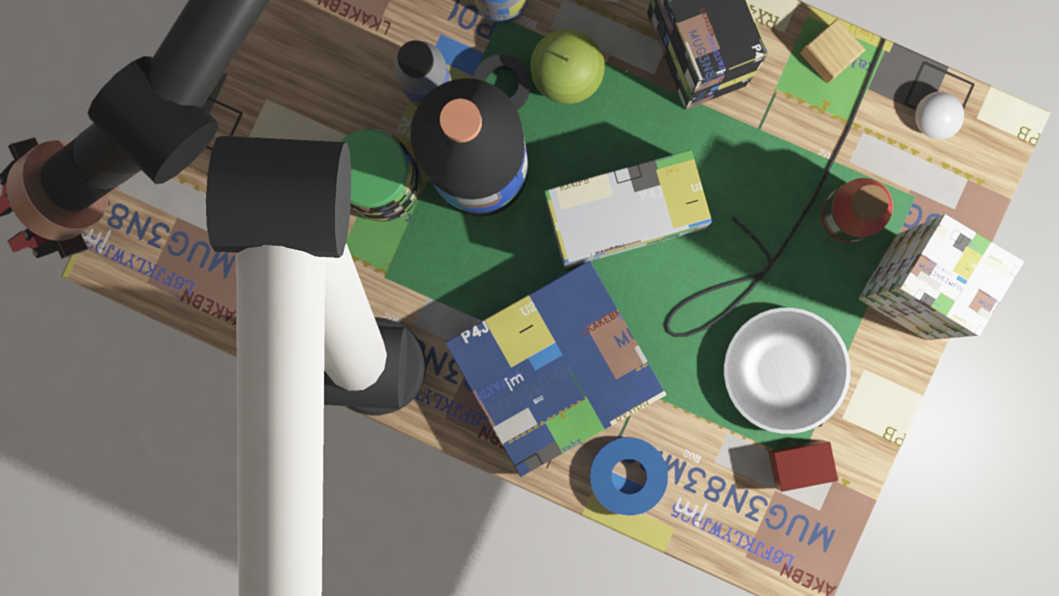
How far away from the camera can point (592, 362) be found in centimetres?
152.5

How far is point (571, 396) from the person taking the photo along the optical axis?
1.524m

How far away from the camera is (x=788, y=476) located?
152.4 centimetres

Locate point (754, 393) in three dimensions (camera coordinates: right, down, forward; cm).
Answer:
(20.5, 8.7, 156.7)

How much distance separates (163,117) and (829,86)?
0.679 m

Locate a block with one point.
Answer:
(832, 50)

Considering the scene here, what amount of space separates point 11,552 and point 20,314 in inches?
11.98

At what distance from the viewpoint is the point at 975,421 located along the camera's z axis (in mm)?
2187

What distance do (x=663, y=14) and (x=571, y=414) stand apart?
14.05 inches

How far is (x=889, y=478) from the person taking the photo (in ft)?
7.171

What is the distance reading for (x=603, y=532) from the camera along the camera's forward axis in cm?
219.0

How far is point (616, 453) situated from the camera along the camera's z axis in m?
1.554

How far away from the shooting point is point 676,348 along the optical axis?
5.169ft

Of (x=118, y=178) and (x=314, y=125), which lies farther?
(x=314, y=125)

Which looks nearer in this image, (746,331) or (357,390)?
(357,390)

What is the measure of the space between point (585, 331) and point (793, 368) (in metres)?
0.198

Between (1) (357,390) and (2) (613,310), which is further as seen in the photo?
(2) (613,310)

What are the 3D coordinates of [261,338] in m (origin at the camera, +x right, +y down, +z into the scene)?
(-0.156, 0.024, 1.003)
